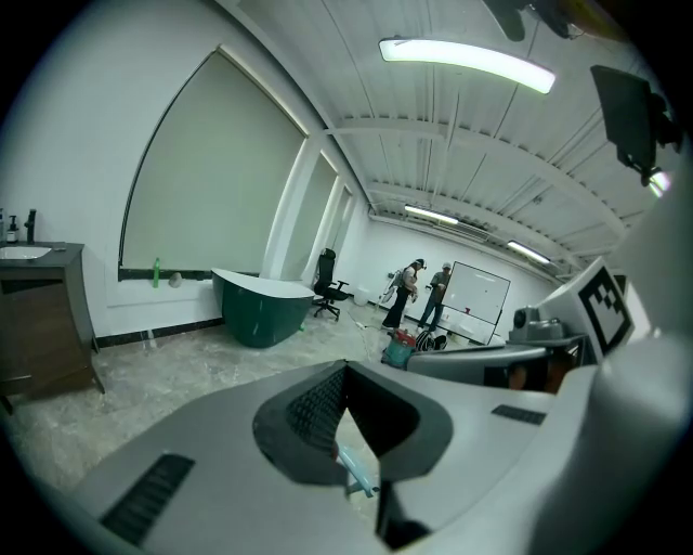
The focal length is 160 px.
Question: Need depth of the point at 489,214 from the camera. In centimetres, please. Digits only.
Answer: 242

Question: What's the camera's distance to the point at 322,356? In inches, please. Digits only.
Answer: 67

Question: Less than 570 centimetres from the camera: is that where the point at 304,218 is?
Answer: yes

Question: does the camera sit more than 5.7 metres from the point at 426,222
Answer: no

